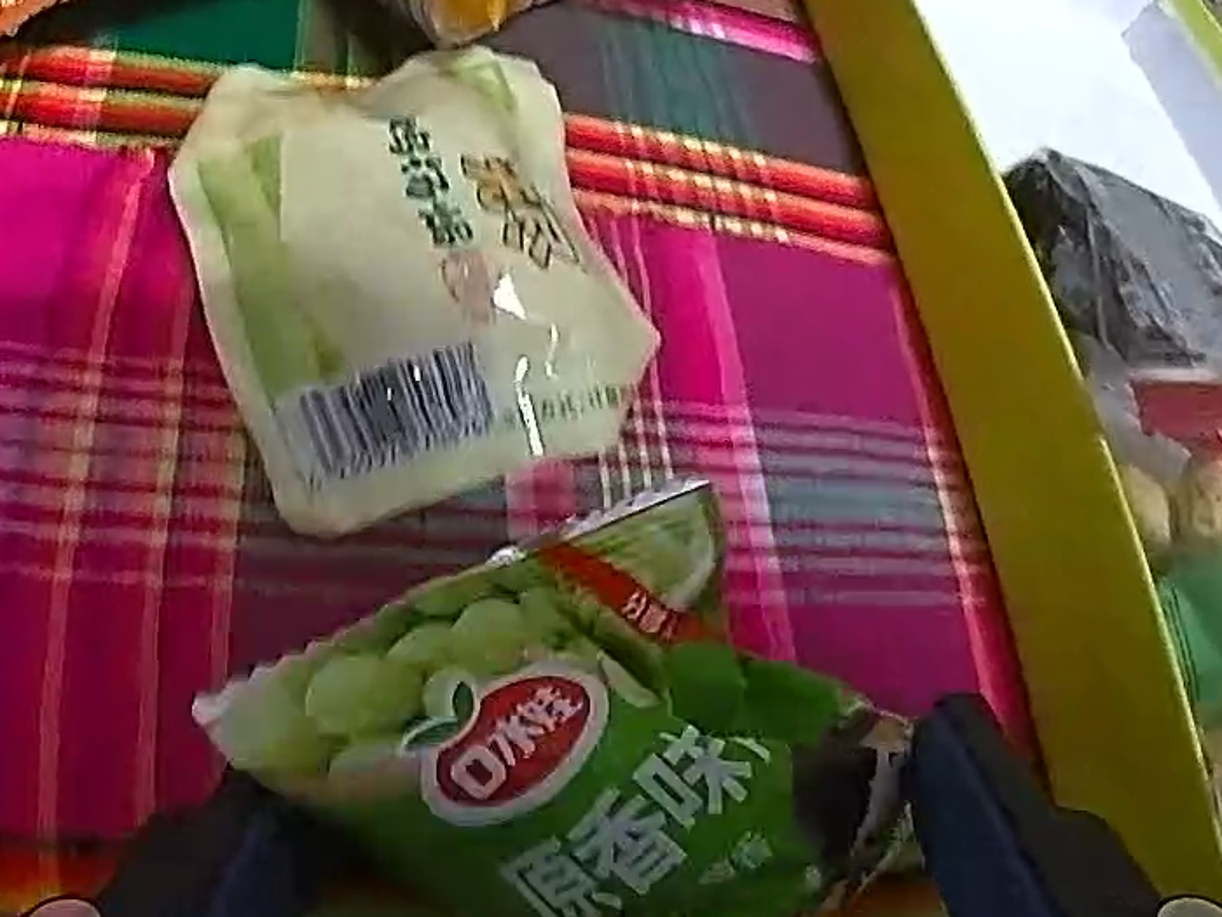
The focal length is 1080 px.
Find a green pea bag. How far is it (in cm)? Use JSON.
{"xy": [542, 741], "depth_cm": 10.4}
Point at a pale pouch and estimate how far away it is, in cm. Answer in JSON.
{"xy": [416, 315], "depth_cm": 13.8}
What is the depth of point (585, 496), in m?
0.156
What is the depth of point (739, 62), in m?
0.226
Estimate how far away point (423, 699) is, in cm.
10.3
